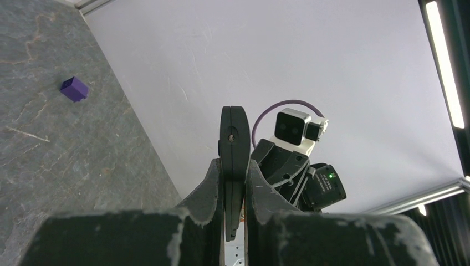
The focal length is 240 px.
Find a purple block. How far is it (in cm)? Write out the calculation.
Position in the image: (73, 89)
Edges: (68, 97), (81, 81)
Apparent size = √((81 − 68)² + (97 − 81)²) = 21 px
Real size ≈ 4.5 cm
Distance from the camera = focal length × real size / apparent size = 240 × 4.5 / 21 = 51.4 cm
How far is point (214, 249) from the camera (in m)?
0.073
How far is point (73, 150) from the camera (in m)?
0.478
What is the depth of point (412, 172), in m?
0.830
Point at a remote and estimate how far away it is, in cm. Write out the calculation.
Position in the image: (234, 144)
Edges: (221, 173), (246, 173)
Apparent size = 246 − 221 = 25 px
Real size ≈ 1.2 cm
Distance from the camera = focal length × real size / apparent size = 240 × 1.2 / 25 = 11.5 cm
